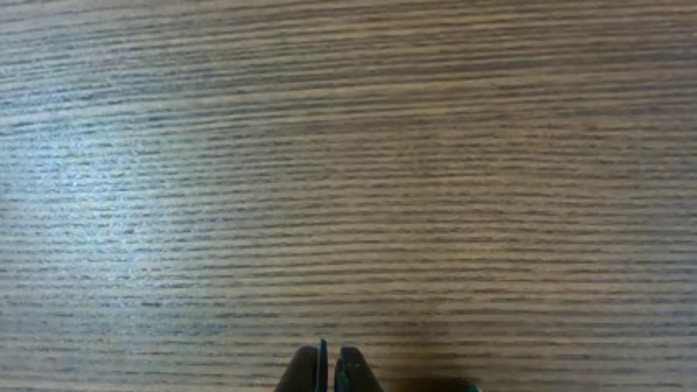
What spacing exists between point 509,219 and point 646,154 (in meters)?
0.034

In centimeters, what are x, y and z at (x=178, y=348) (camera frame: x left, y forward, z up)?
(4.1, 12.9, -3.7)

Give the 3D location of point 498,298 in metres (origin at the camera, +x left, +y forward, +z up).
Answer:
(-0.034, 0.124, -0.023)

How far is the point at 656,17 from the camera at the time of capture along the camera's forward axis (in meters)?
0.124

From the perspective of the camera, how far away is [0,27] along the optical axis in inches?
5.47

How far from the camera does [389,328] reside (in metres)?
0.125

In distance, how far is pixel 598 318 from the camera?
0.399 ft

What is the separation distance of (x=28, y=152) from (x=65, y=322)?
45 mm

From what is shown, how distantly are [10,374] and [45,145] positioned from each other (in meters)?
0.059

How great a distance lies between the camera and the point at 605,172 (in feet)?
0.404

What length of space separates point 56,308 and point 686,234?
15.0 cm

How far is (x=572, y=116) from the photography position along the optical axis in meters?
0.124

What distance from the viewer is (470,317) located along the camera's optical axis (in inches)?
4.88

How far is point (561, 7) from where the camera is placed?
0.414 feet

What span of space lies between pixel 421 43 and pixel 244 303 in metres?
0.076

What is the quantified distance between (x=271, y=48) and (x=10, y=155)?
7.4 centimetres

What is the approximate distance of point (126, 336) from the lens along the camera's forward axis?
0.131 meters

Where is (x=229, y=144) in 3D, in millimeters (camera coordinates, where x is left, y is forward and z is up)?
(29, 131, 13)
